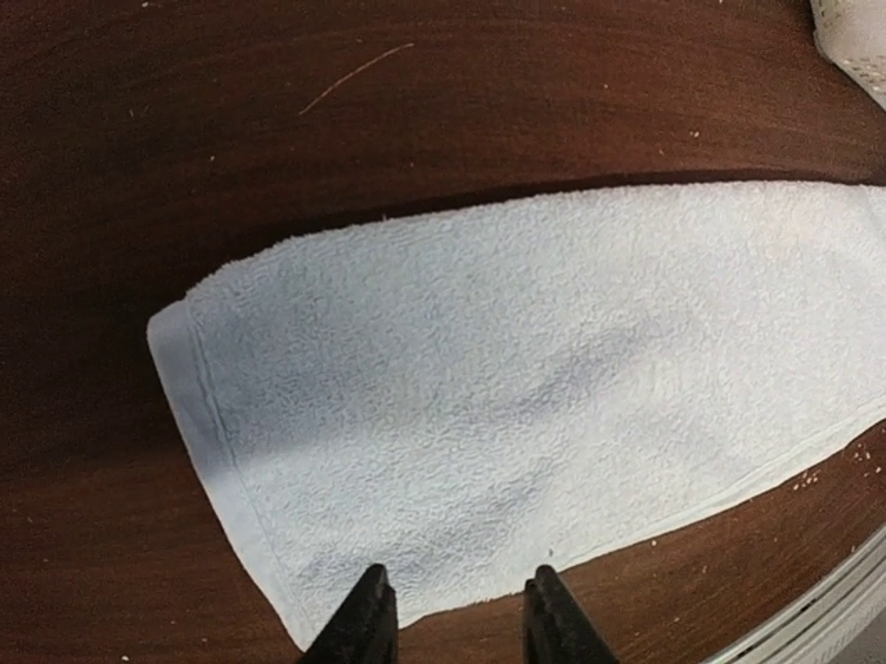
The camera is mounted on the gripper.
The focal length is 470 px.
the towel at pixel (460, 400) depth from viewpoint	17.0 centimetres
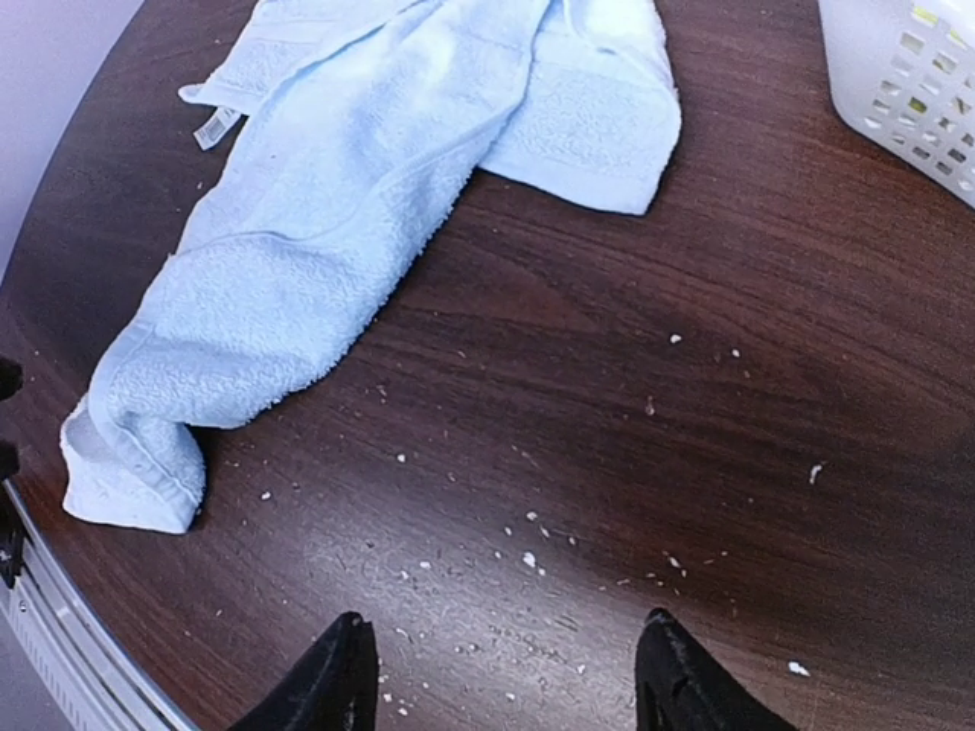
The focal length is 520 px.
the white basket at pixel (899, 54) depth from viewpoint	9.5 centimetres
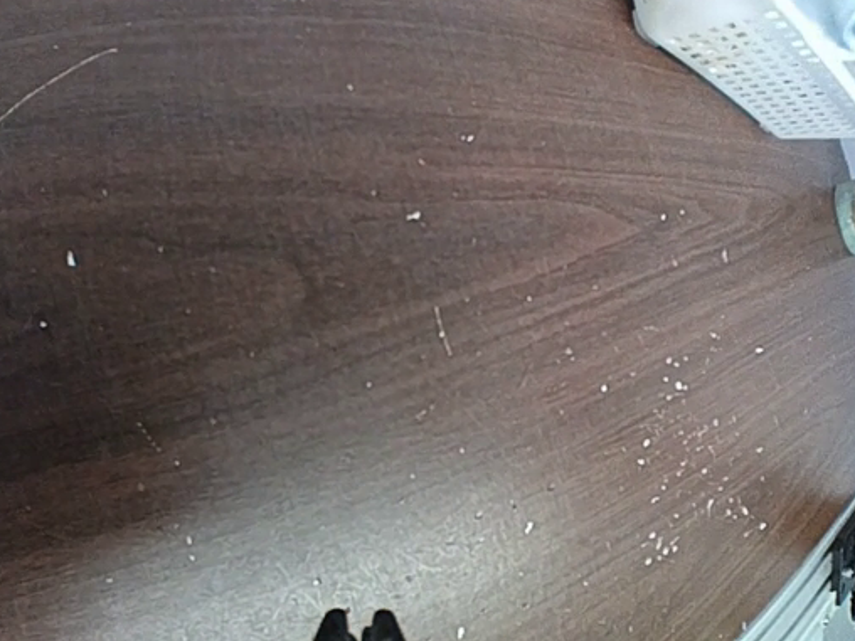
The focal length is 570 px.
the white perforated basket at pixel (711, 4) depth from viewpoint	22.8 centimetres
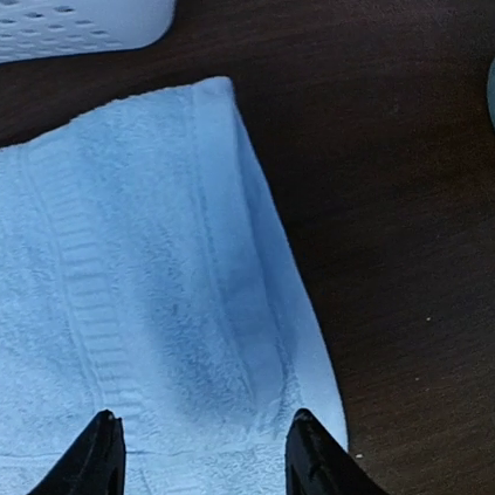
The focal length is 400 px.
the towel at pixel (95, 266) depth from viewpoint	14.8 centimetres
